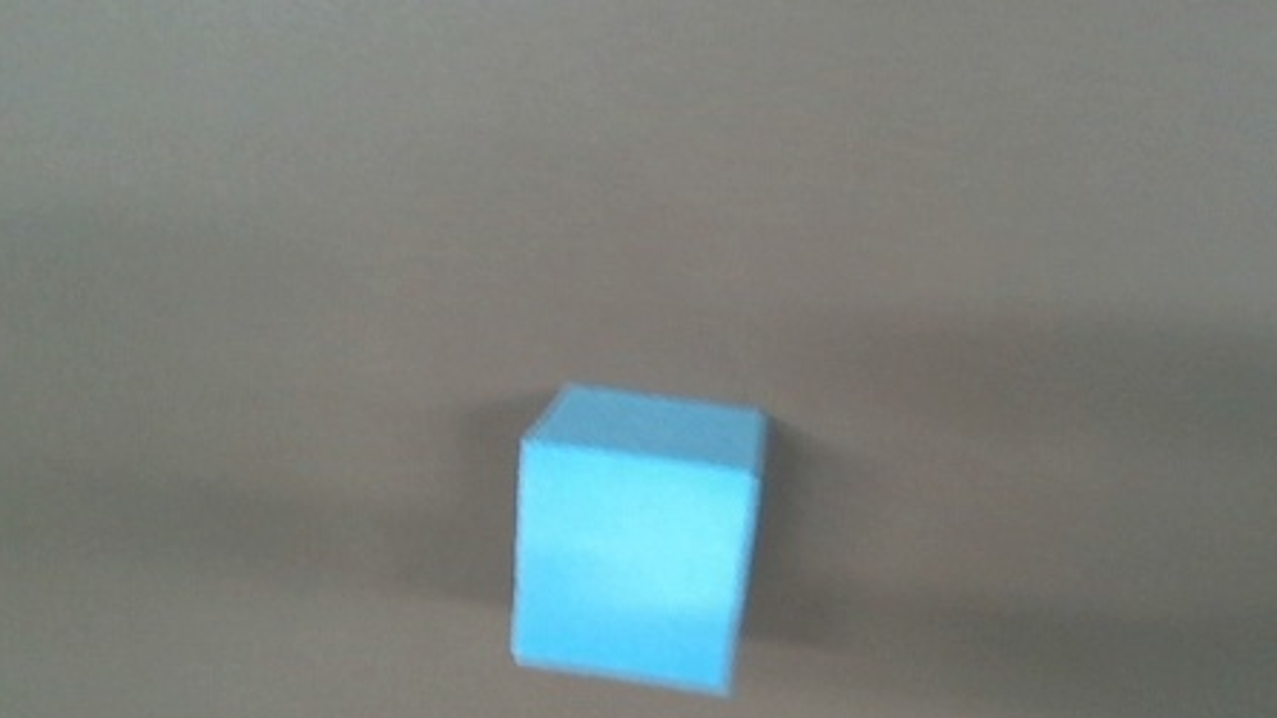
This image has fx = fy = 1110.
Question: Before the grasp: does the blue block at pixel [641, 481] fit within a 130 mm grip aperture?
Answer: Yes

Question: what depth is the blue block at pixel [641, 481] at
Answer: ~28 cm

